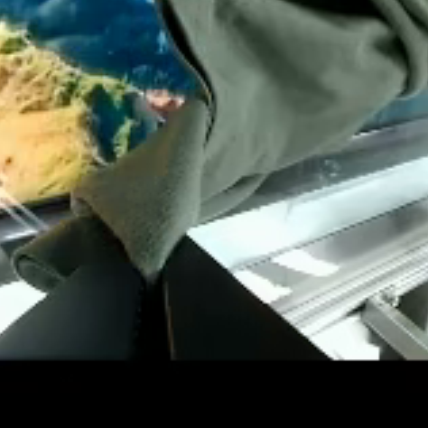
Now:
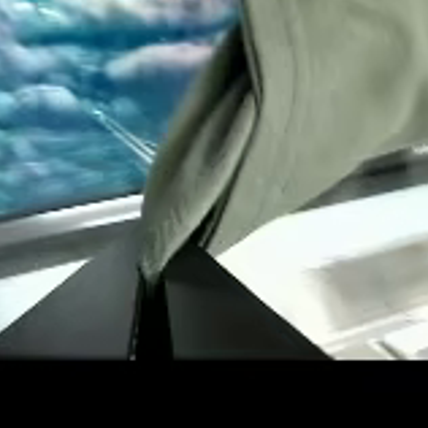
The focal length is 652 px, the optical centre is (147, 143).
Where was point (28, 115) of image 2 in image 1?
out of view
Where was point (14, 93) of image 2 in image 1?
out of view
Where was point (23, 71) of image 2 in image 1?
out of view
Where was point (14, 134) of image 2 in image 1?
out of view
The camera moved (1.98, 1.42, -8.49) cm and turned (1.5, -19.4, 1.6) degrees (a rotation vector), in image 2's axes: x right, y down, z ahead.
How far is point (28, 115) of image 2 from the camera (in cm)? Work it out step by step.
Same point in image 1: out of view, so can't triangulate
Depth ≈ 32.4 cm
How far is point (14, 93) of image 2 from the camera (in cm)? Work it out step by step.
Same point in image 1: out of view, so can't triangulate
Depth ≈ 31.7 cm
